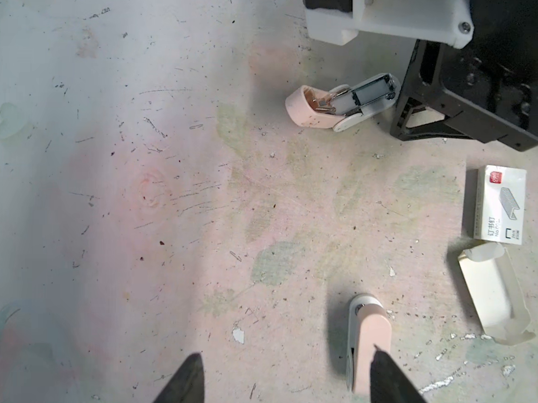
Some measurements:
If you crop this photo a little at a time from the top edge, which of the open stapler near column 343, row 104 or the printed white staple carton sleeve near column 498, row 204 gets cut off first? The open stapler.
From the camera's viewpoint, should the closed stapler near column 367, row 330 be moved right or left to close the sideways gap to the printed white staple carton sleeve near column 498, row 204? Right.
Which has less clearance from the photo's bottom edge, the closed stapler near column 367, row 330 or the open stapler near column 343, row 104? The closed stapler.
